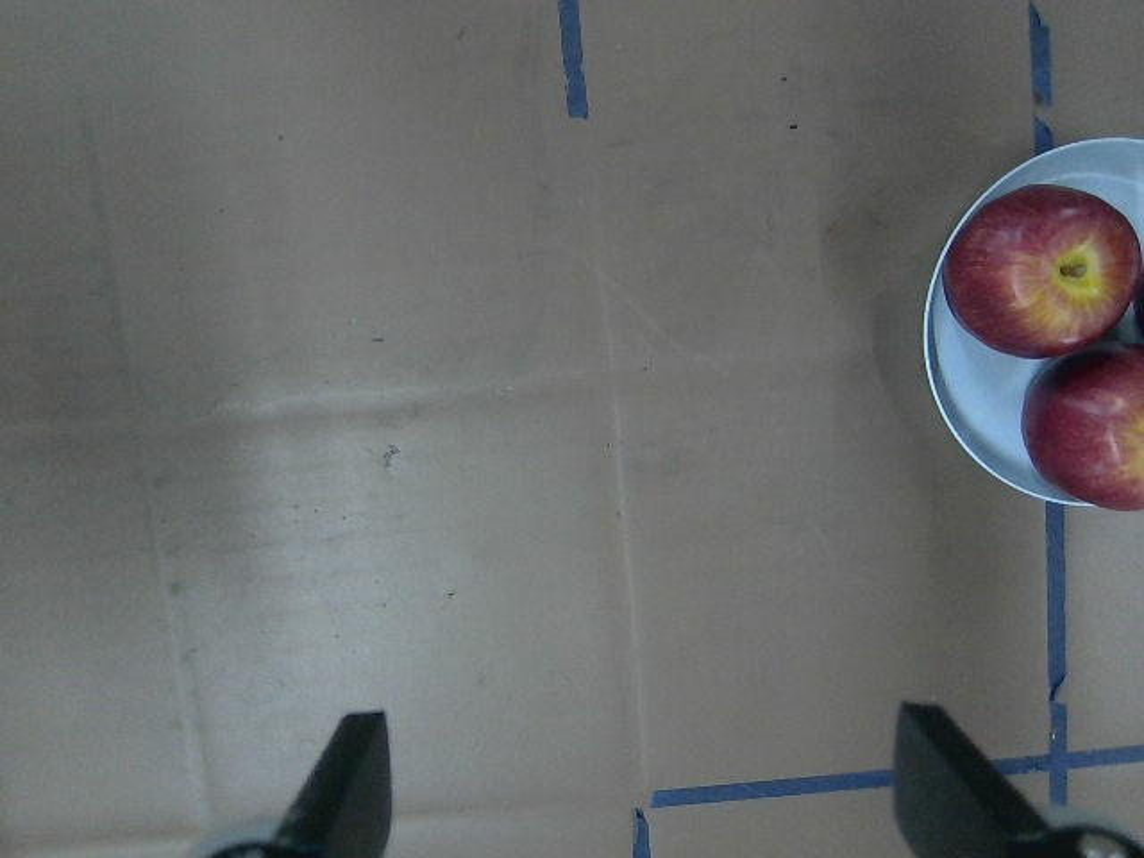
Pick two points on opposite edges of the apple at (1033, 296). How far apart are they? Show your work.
True size ≈ 7.6 cm
Endpoints: (1014, 355), (1069, 189)
Size in pixels = sqrt((1069 - 1014)^2 + (355 - 189)^2) = 175 px
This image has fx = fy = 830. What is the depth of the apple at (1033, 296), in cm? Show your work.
Distance from the camera = focal length * true size / size in pixels = 830 * 7.6 / 175 = 36.0 cm
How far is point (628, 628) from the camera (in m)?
0.447
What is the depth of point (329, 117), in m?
0.416
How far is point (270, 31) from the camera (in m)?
0.411
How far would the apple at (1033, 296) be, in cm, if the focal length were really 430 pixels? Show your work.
Distance from the camera = focal length * true size / size in pixels = 430 * 7.6 / 175 = 18.7 cm
